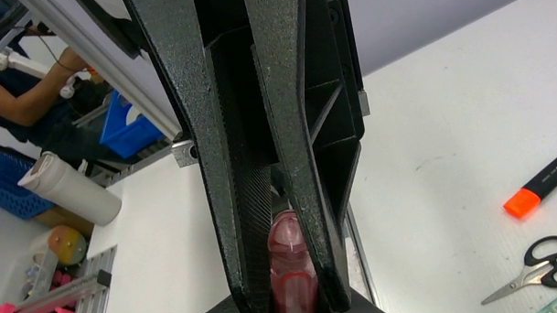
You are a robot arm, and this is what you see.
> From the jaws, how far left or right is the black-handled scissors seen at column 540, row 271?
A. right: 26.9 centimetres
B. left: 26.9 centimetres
A. right: 26.9 centimetres
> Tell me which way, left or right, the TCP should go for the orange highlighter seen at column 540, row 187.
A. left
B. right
B. right
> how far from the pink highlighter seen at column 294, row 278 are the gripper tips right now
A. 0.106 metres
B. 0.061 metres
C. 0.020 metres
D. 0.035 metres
B. 0.061 metres
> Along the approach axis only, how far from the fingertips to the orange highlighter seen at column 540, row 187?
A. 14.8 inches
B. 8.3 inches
B. 8.3 inches
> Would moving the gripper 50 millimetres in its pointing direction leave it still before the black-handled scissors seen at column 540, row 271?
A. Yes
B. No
A. Yes
